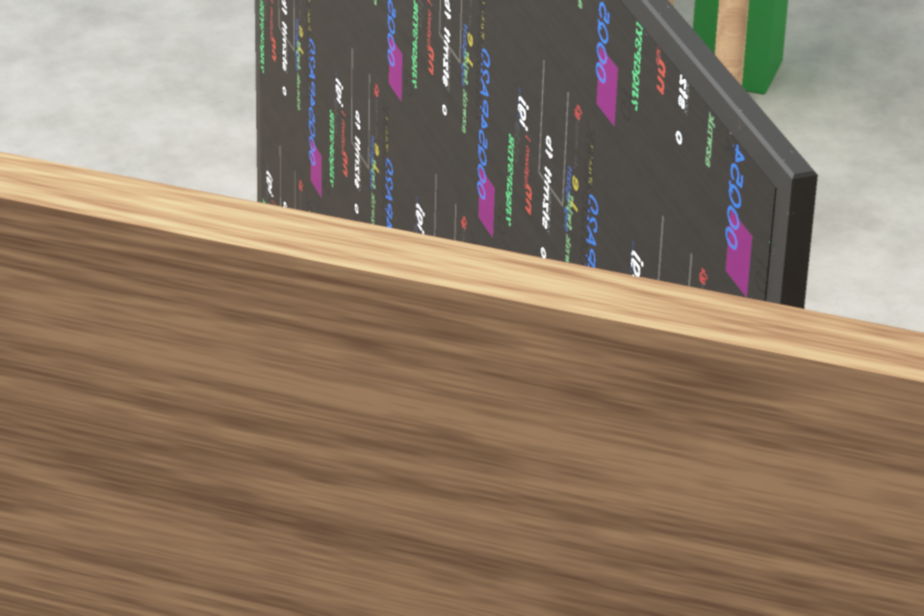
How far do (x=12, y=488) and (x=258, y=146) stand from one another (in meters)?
0.672

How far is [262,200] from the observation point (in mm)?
1479

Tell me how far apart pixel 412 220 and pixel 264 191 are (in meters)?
0.237

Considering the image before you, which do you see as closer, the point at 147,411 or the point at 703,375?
the point at 703,375

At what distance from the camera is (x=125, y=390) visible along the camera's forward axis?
2.562ft

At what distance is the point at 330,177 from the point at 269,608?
1.860 ft

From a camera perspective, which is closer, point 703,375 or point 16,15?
point 703,375

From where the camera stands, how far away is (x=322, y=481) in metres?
0.776

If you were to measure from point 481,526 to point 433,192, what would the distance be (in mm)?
457

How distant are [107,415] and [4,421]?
0.099 feet

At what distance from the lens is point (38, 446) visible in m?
0.800

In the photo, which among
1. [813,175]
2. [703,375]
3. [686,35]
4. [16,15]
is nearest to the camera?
[703,375]

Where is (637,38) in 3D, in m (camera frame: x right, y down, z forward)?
(0.055, -0.084, 0.979)

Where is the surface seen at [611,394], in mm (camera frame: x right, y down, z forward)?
(35, 20, 734)

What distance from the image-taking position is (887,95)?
3.529m

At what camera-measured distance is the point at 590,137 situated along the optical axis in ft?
3.394

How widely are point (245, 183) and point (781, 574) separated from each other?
261.4 centimetres

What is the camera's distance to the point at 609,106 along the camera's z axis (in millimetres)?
1013

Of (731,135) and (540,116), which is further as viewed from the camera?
(540,116)

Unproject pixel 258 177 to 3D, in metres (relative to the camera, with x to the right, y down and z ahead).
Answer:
(-0.096, -0.061, 1.481)

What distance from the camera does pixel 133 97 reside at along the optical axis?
348.2 centimetres

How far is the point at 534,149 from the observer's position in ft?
3.578

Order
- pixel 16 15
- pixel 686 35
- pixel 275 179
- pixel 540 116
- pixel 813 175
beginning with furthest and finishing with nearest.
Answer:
pixel 16 15, pixel 275 179, pixel 540 116, pixel 686 35, pixel 813 175
